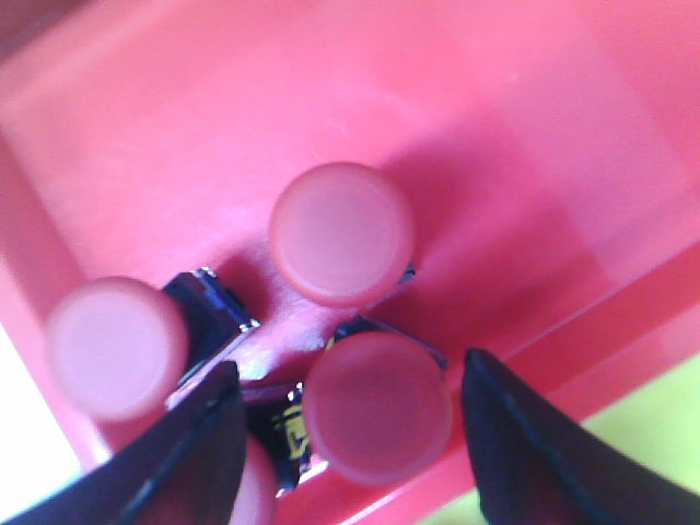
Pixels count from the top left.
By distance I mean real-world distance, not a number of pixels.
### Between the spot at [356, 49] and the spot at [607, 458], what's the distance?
Straight-line distance, the spot at [356, 49] to the spot at [607, 458]: 7.1 inches.

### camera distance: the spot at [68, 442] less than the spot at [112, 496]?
no

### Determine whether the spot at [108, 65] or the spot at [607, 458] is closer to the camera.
Measured from the camera, the closer of the spot at [108, 65] and the spot at [607, 458] is the spot at [607, 458].

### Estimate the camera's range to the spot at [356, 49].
The spot at [356, 49] has a depth from the camera of 8.4 inches.

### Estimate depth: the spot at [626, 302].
The photo places the spot at [626, 302] at a depth of 7.7 inches.

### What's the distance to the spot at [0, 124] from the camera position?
The photo places the spot at [0, 124] at a depth of 8.7 inches.

